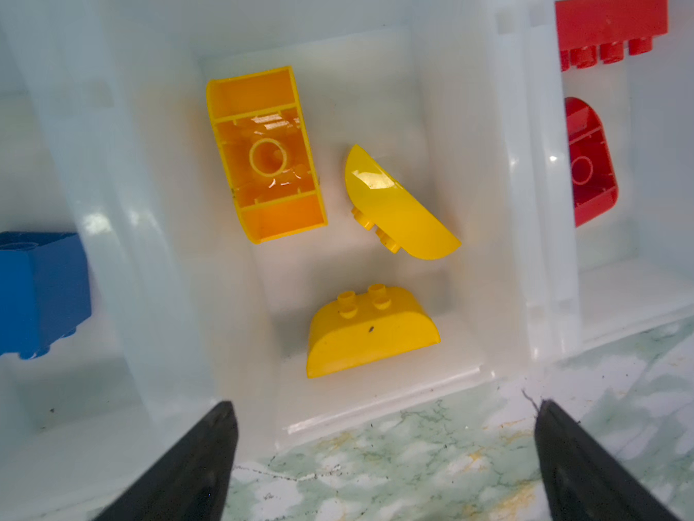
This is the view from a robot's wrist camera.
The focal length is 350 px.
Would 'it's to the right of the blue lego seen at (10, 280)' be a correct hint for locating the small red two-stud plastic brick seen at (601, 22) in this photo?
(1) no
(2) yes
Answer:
2
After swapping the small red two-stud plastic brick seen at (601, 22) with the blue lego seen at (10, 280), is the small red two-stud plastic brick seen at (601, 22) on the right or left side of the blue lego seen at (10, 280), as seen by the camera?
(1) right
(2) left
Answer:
2
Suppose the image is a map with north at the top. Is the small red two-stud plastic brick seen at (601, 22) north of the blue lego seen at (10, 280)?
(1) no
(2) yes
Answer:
2
